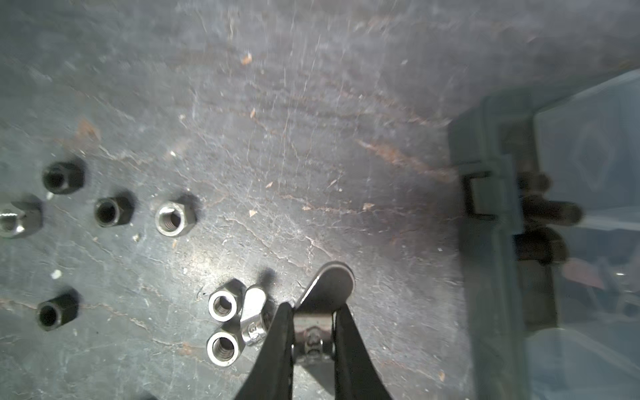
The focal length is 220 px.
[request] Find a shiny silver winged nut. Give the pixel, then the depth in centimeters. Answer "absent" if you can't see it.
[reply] <328, 280>, 8.4cm
